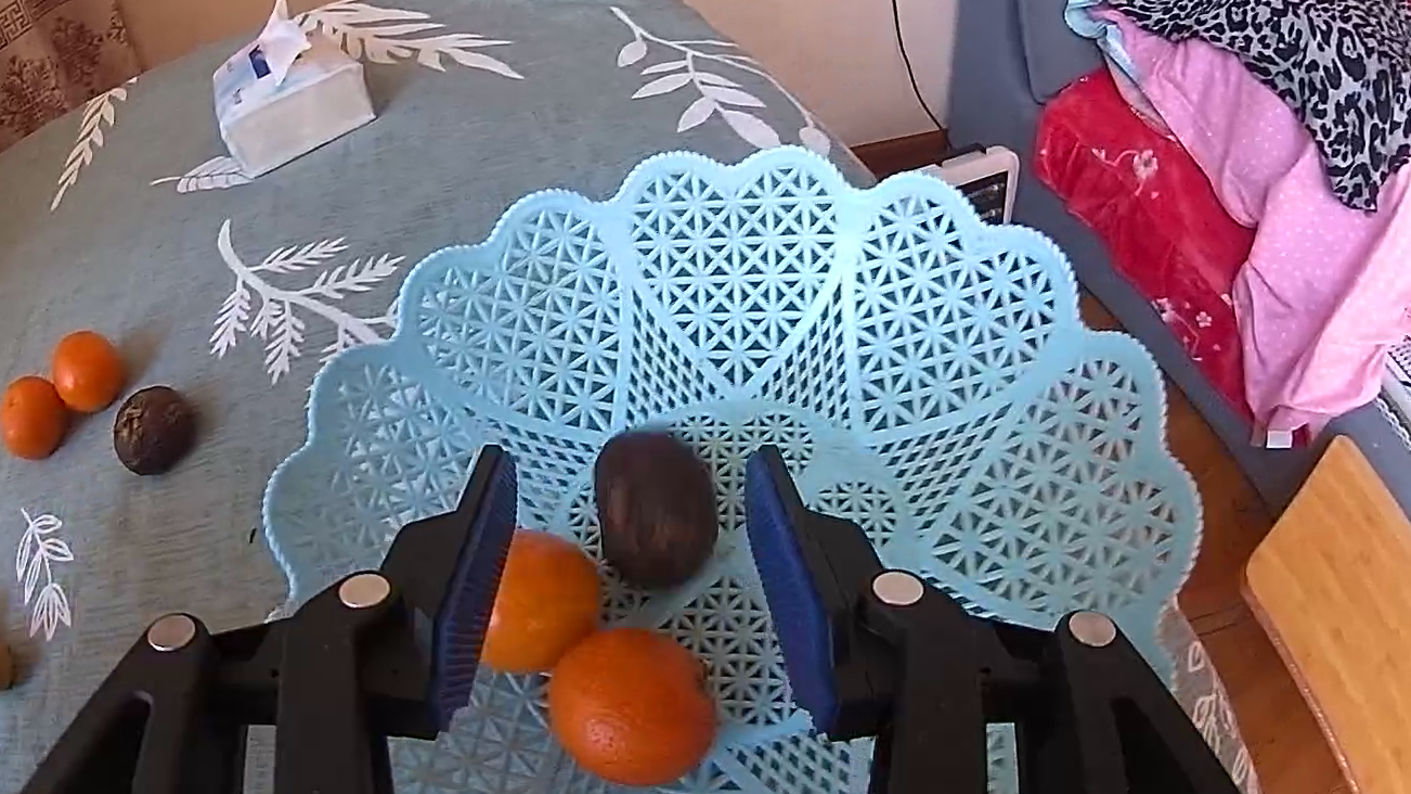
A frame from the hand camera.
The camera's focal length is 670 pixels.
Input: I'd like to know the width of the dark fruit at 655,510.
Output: 3.0 cm.
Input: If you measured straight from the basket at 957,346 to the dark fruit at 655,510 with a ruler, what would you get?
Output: 9.7 cm.
